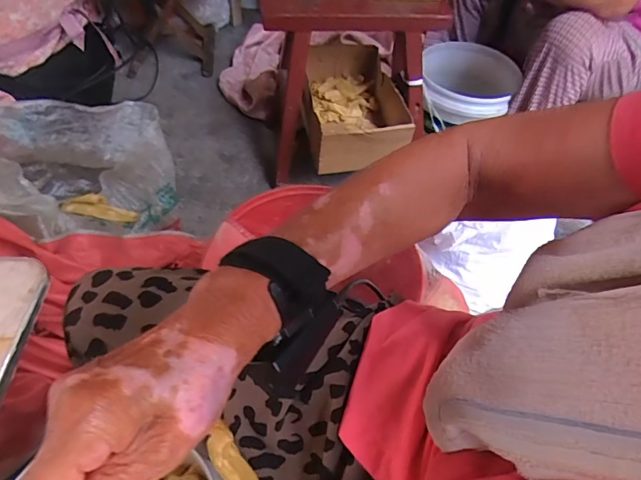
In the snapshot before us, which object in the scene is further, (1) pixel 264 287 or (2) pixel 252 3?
(2) pixel 252 3

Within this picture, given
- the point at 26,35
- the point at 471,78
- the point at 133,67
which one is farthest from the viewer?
the point at 133,67

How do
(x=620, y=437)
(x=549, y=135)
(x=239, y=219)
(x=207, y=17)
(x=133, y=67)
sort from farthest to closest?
(x=207, y=17), (x=133, y=67), (x=239, y=219), (x=549, y=135), (x=620, y=437)

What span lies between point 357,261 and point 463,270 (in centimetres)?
63.2

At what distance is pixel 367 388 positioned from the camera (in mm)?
378

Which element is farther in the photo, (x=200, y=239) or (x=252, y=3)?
(x=252, y=3)

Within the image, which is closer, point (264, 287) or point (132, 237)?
point (264, 287)

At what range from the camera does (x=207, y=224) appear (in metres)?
1.084

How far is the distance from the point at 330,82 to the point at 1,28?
2.224 ft

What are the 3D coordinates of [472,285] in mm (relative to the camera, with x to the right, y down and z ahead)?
(299, 90, 885)

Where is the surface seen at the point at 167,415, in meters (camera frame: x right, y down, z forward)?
(-0.067, 0.077, 0.197)

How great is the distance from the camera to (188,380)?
0.669 ft

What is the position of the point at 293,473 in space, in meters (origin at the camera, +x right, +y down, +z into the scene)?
(-0.025, 0.211, 0.404)

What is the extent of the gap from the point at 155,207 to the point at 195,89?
598 millimetres

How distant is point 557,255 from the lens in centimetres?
30.4

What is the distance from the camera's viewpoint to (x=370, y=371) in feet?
1.255

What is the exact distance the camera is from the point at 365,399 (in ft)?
1.226

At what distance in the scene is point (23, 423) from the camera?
736mm

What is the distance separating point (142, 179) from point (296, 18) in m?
0.456

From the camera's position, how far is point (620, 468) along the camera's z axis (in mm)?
212

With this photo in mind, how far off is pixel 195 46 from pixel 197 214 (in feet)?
2.169

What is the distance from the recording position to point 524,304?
1.026 feet

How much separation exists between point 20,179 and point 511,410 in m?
0.893
